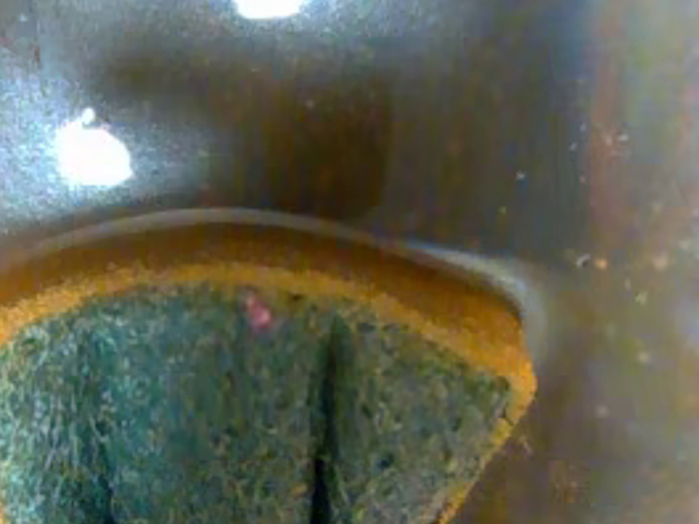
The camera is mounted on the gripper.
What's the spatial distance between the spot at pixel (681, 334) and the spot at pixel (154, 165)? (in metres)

0.058 m.

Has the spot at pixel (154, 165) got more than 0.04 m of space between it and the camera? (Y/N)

Y.

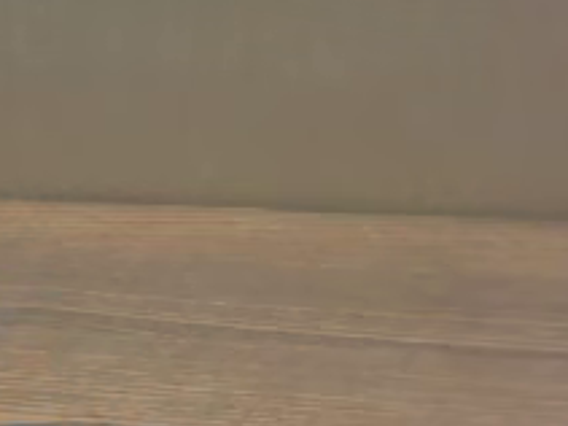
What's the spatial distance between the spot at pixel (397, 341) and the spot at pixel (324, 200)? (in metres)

0.178 m.

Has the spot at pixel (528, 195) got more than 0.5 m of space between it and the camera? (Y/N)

Y.

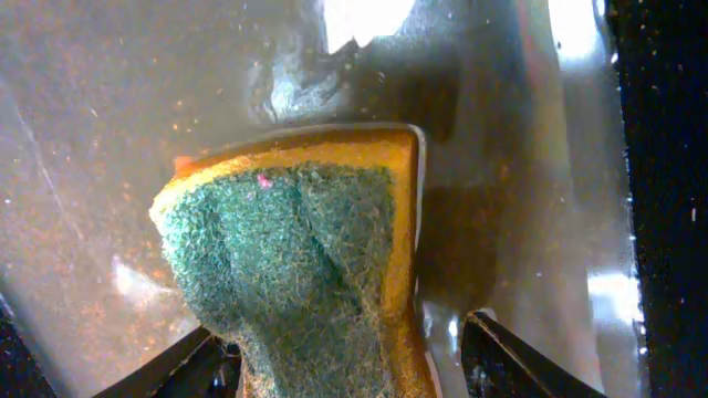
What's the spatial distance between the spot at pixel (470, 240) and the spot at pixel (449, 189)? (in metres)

0.014 m.

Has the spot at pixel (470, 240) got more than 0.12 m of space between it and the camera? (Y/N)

N.

